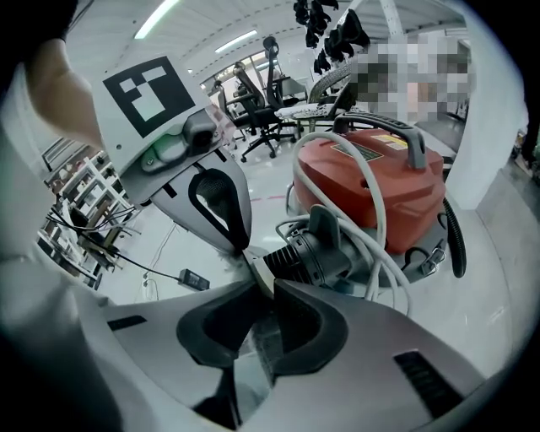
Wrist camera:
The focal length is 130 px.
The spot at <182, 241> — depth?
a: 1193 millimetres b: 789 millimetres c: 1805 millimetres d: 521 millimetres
b
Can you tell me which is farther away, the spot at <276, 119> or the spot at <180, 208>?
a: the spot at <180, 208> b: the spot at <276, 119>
b
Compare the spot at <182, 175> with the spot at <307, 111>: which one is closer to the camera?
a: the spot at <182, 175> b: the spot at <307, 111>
a
